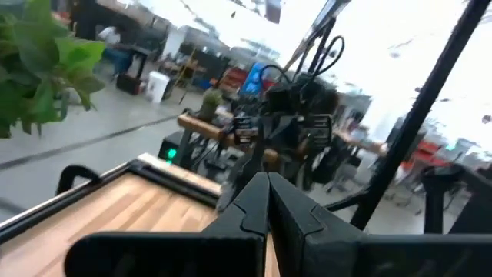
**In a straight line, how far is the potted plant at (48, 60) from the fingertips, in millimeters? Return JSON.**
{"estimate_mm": 191}

